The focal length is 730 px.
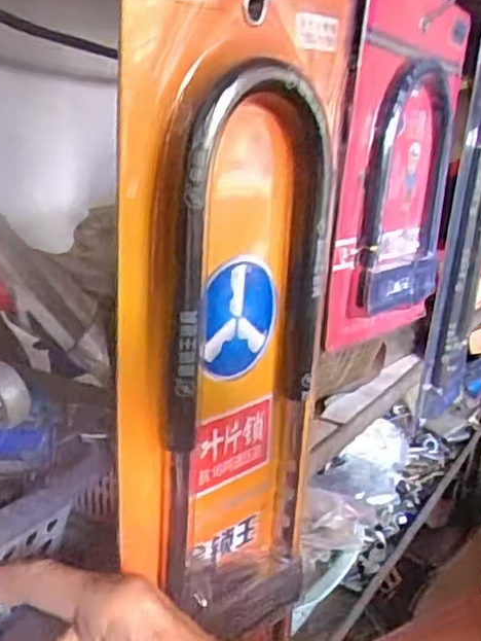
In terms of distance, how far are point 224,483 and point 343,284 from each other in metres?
0.208

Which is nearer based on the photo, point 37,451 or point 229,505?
point 37,451

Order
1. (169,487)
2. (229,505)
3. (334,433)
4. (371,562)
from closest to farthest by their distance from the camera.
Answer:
(169,487)
(229,505)
(334,433)
(371,562)

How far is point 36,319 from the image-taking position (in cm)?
38.9

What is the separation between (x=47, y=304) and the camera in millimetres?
386

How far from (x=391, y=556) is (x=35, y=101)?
67.3cm

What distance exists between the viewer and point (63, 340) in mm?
382

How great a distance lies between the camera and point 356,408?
64.2 cm

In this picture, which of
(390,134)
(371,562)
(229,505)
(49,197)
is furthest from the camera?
(371,562)

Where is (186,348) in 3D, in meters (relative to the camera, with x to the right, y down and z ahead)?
(-0.023, 0.012, 0.315)

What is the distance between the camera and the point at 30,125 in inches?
29.05

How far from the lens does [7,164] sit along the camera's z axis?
0.728 m

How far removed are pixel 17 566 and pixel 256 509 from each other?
15.4cm

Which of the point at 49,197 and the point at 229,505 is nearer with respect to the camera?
the point at 229,505

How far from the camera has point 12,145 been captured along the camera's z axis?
724 millimetres

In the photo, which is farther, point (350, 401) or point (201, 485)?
point (350, 401)

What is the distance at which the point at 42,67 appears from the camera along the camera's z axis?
0.751m

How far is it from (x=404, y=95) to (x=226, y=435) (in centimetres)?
29.2

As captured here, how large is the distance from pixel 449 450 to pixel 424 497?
0.195 metres

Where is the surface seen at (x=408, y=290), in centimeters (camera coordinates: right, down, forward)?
(13.8, -2.4, 59.8)

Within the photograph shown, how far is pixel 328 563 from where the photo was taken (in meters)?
0.743

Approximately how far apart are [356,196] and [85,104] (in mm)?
397

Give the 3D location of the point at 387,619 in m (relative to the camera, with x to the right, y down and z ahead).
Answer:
(0.245, 0.498, 1.188)
